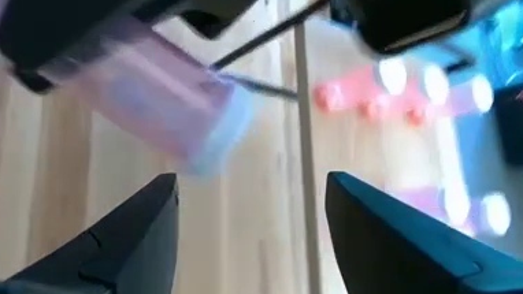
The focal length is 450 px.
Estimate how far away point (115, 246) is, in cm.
6.8
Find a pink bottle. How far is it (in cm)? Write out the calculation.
Position in the image: (144, 84)
Edges: (124, 128), (178, 48)
Size in the image = √((178 - 124)² + (128 - 48)²) = 97 px
Actual size ≈ 2.6 cm
Distance = focal length · actual size / size in the image = 450 · 2.6 / 97 = 12.1 cm
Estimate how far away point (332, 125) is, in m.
0.34
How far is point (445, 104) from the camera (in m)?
0.37
